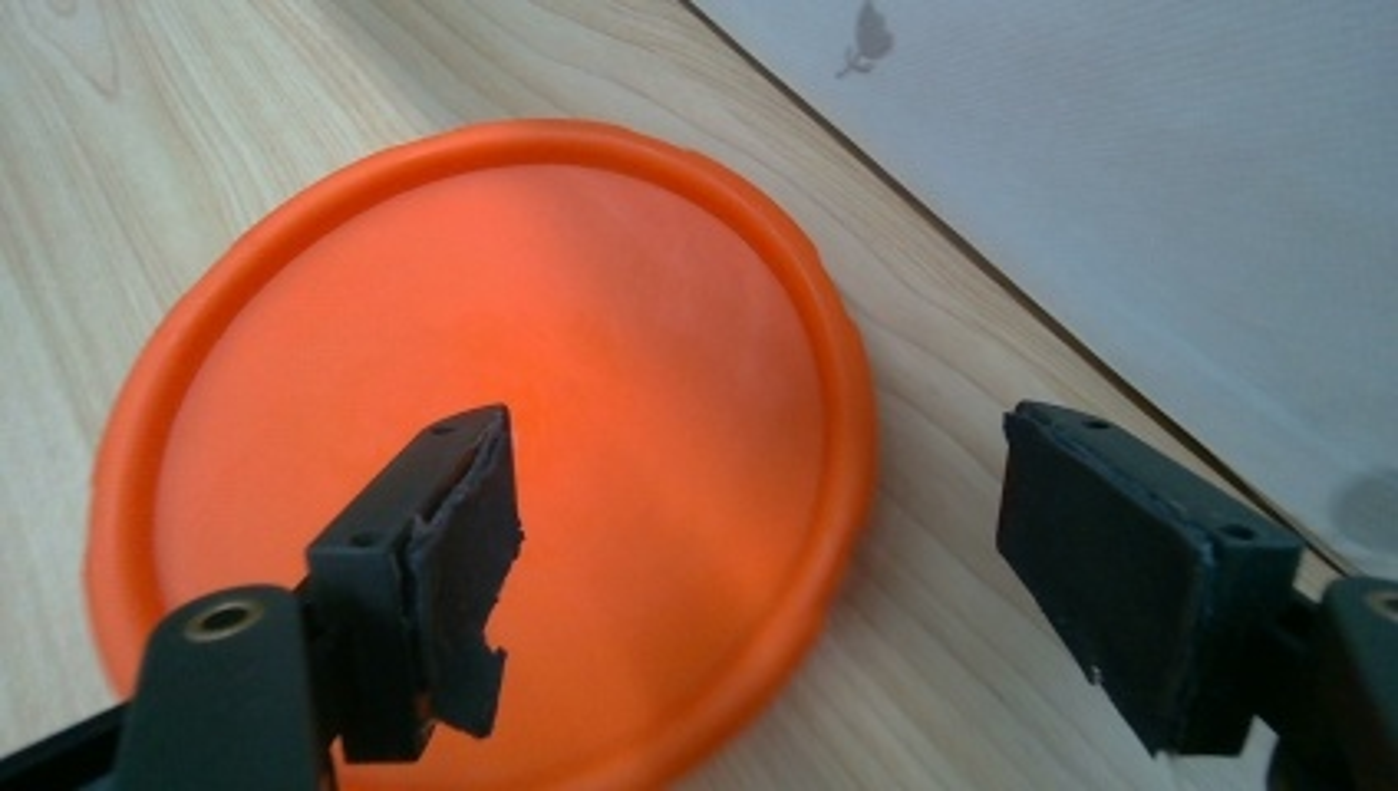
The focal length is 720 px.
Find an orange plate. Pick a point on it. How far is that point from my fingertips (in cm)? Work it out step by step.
Where the fingertips would meet: at (754, 437), depth ~ 11.2 cm
Orange plate: at (535, 265), depth ~ 17.3 cm
Forward = object depth - fingertip depth = 17.3 - 11.2 = 6.1 cm
Right of the fingertips ~ -4.8 cm
Down from the fingertips ~ -3.8 cm
Distance = sqrt(forward**2 + right**2 + down**2) = sqrt(6.1**2 + (-4.8)**2 + (-3.8)**2) = 8.6 cm
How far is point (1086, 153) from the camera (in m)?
0.125
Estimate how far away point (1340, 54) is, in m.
0.088
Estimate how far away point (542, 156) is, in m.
0.182
